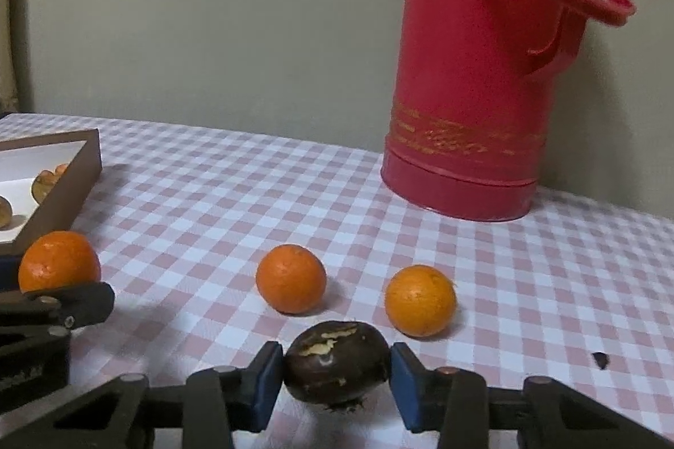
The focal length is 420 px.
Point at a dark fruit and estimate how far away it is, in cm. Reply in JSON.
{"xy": [332, 362], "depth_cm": 12.6}
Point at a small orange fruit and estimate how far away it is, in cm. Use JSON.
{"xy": [291, 279], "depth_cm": 21.6}
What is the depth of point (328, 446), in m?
0.162
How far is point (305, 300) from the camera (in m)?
0.220
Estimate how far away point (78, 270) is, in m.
0.162
